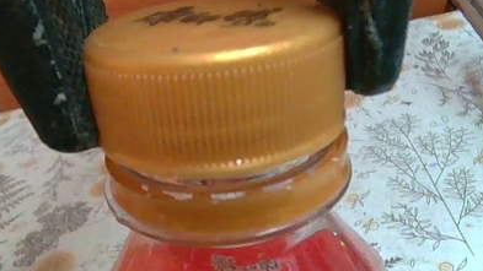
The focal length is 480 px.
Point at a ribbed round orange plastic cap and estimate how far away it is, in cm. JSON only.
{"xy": [209, 87], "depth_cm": 4.5}
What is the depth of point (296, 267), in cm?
5.9
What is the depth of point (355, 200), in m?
0.349
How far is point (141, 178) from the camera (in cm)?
5.4
